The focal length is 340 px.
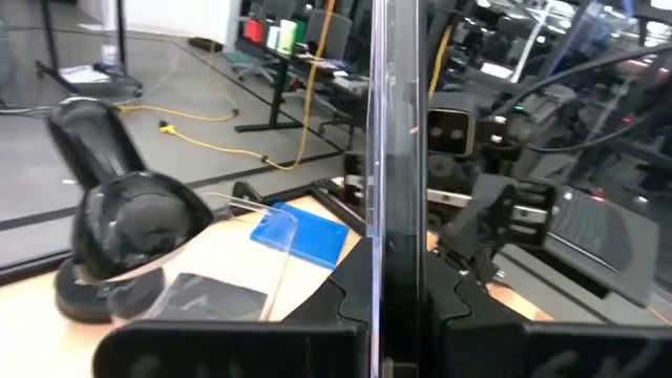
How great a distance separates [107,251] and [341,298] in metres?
0.32

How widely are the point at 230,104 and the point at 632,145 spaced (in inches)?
166.49

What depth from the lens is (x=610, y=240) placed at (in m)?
0.90

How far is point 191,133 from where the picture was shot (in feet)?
9.44

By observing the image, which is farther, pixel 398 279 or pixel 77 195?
pixel 77 195

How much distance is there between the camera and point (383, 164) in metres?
0.07

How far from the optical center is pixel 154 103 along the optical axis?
317.2 cm

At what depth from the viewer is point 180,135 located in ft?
9.16

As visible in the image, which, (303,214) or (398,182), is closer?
(398,182)

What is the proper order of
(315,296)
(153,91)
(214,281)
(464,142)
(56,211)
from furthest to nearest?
(153,91) > (56,211) > (214,281) > (464,142) > (315,296)

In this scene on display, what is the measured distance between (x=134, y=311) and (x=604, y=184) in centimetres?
443.3

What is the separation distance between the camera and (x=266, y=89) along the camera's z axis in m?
4.31

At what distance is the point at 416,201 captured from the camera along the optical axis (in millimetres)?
72

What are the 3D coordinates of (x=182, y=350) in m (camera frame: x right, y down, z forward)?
(-0.017, 0.017, 0.036)

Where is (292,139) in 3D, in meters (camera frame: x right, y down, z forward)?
(-0.457, -0.526, 3.340)

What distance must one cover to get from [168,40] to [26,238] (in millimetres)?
4076

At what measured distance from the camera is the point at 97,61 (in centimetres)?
330.3

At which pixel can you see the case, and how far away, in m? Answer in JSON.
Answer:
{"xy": [394, 158], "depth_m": 0.073}
